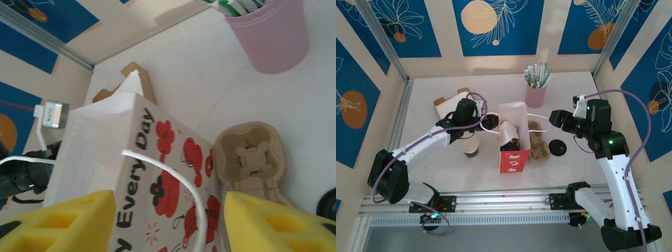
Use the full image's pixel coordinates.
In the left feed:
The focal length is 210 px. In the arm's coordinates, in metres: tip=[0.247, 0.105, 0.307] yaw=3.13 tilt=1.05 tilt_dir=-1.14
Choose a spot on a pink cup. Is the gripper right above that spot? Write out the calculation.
Pink cup: pixel (270, 37)
Spot straight below the gripper: (286, 216)
Gap right in the image ≈ 0.047 m (as if seen from straight overhead; perspective puts the point's pixel left of the landing spot)
Gap up in the image ≈ 0.251 m
Image right, in the arm's axes = (cos(yaw), sin(yaw)) = (cos(3.13), sin(3.13)) = (-1.000, 0.012)
Image up, in the arm's axes = (-sin(yaw), cos(yaw)) = (-0.012, -1.000)
Move = gap right × image right + gap up × image up = 0.047 × (-1.000, 0.012) + 0.251 × (-0.012, -1.000) = (-0.050, -0.250) m
Target = tip + move = (0.247, 0.105) + (-0.050, -0.250) = (0.197, -0.145) m
Distance to move = √((-0.050)² + (-0.250)²) = 0.255 m
Lined up (within 0.02 m)? 0.255 ≥ 0.02, so no
